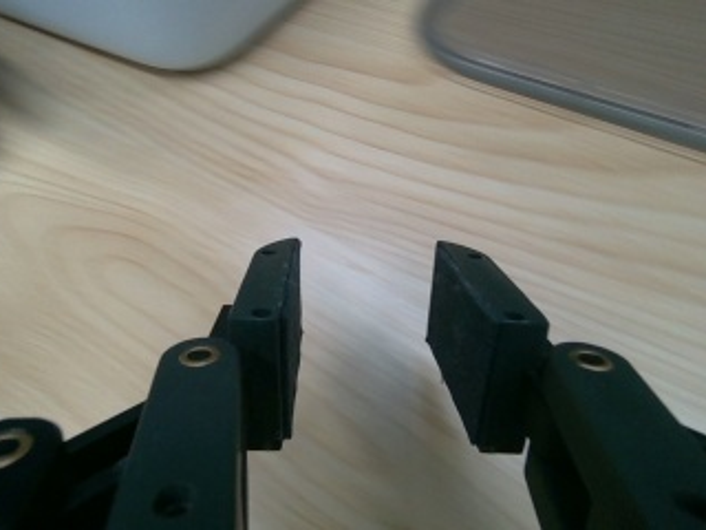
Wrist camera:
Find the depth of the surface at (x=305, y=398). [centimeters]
12.3
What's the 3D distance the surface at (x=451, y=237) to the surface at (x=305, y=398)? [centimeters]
6.3
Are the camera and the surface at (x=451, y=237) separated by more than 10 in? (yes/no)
no
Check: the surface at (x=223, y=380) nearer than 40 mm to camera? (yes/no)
no
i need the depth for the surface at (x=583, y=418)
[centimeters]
6.0
